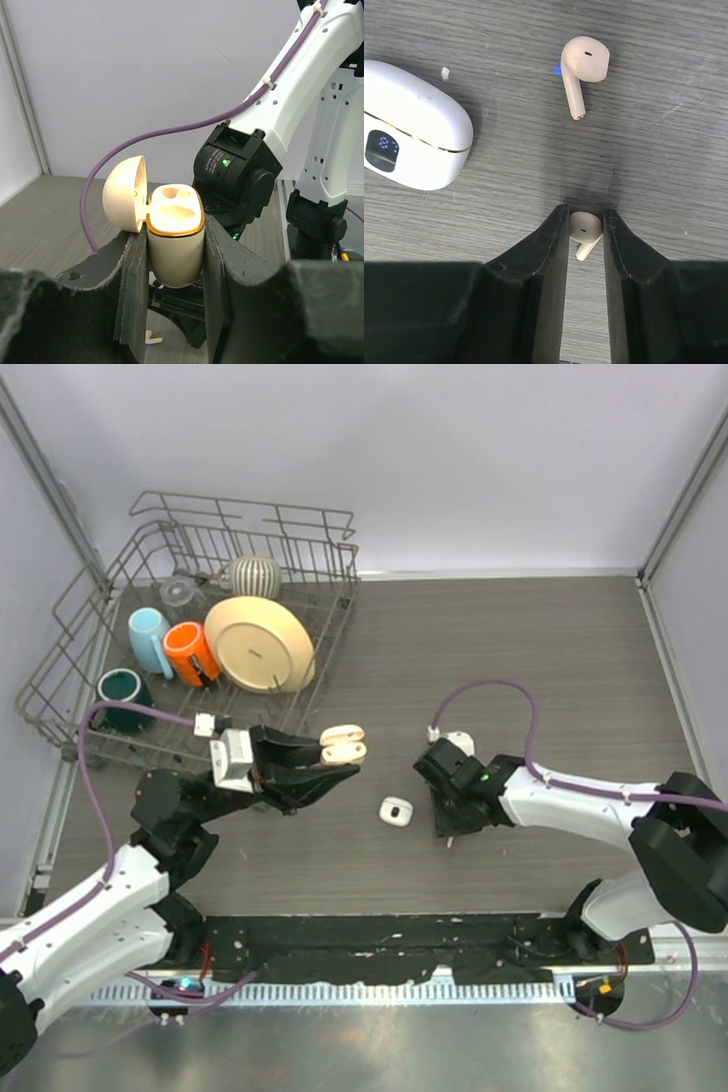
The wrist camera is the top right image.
How much approach distance remains between the fingertips and the loose earbud seen at (584, 64)? Measure in centimeters. Tell me briefly. Still 1.7 centimeters.
Estimate the distance between the fingertips and the pinched earbud seen at (584, 226). Measure in centimeters. Tell me briefly. Around 0.5 centimeters to the pinched earbud seen at (584, 226).
